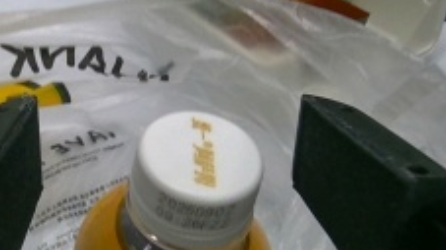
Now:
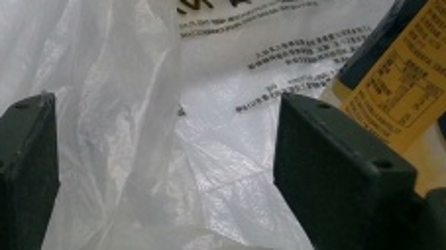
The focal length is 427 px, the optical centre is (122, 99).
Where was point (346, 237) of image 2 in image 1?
on the gripper
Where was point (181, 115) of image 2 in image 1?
out of view
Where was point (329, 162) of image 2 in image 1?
on the gripper
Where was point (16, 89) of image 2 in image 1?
out of view
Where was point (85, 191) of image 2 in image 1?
out of view
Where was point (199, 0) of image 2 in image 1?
out of view
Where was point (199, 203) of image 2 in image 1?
out of view
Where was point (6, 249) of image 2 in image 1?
on the gripper
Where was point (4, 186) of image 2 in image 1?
on the gripper
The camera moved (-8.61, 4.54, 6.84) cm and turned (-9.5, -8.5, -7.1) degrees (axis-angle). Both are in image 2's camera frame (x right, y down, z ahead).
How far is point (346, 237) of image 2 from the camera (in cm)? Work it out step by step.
Match in image 1: it moves with the camera, so can't triangulate
Depth ≈ 7.7 cm
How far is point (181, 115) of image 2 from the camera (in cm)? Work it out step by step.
Match in image 1: out of view, so can't triangulate
Depth ≈ 18.9 cm
